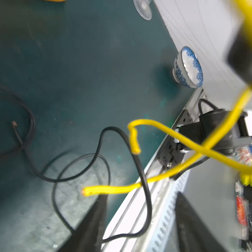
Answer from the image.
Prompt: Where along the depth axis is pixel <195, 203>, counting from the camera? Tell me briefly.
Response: Estimated at 35.7 cm.

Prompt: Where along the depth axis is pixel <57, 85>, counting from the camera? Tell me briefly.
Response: Estimated at 21.2 cm.

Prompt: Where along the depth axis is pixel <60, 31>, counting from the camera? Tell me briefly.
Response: Estimated at 22.9 cm.

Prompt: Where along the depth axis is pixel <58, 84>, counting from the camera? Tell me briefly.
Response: Estimated at 21.3 cm.

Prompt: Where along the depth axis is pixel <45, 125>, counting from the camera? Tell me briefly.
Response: Estimated at 19.4 cm.

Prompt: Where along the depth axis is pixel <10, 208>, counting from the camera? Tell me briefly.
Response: Estimated at 16.2 cm.

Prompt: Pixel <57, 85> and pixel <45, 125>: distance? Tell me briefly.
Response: About 5.7 cm apart.

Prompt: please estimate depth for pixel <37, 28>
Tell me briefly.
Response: Maybe 21.1 cm.

